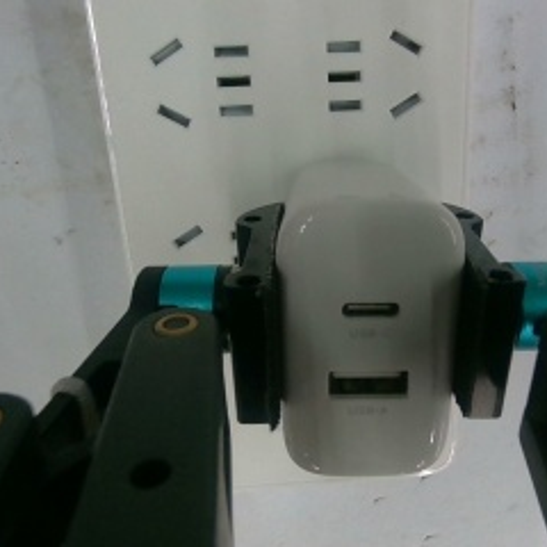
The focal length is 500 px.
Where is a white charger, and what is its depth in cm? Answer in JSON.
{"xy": [370, 256], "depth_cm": 8.6}
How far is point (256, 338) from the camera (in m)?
0.082
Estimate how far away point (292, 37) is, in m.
0.109
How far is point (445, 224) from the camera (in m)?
0.085
